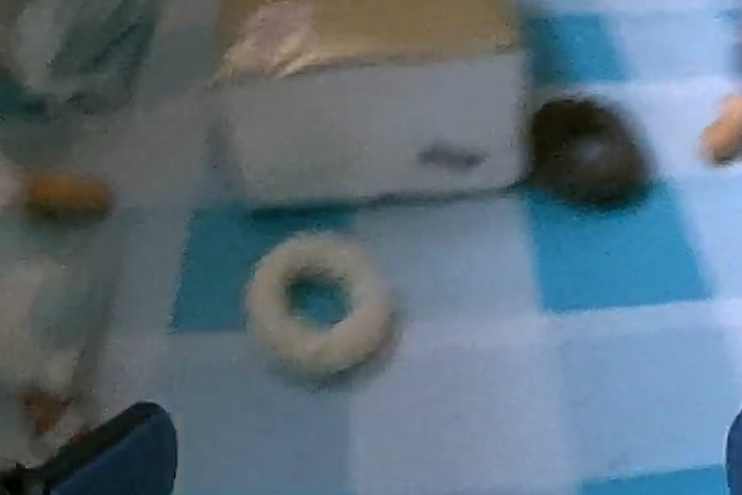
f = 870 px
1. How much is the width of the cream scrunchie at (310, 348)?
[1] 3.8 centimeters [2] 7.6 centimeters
1
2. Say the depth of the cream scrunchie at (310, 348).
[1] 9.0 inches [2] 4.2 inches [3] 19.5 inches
1
